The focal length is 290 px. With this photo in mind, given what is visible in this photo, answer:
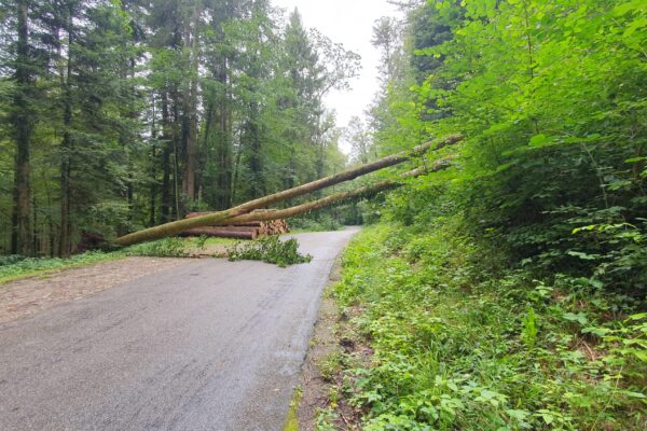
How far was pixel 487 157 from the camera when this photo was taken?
355 centimetres

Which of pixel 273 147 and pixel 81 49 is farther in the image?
pixel 273 147

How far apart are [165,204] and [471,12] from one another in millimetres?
18415

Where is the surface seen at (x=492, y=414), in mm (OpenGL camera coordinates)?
(977, -1152, -1705)

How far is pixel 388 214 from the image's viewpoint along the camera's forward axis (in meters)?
10.4

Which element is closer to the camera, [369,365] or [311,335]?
[369,365]

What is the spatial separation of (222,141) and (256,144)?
7.96 feet

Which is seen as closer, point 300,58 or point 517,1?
point 517,1

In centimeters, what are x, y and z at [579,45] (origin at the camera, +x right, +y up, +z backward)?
(237, 157, -272)

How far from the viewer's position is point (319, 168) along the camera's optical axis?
3303 cm

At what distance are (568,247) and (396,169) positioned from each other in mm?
5363

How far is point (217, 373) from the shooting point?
255cm

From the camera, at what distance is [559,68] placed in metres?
2.82

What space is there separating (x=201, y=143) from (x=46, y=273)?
14.7 m

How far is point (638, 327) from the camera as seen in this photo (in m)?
1.73

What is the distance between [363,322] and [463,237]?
7.84 feet

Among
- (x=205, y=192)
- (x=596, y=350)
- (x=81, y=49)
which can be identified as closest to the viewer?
(x=596, y=350)

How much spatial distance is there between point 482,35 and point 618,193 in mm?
2187

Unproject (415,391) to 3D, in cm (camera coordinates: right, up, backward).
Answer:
(64, -123, -206)

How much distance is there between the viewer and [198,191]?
18.7m

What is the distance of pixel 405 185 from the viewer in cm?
764

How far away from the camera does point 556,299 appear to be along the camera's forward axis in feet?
8.73

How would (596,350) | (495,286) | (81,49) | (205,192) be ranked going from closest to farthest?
1. (596,350)
2. (495,286)
3. (81,49)
4. (205,192)
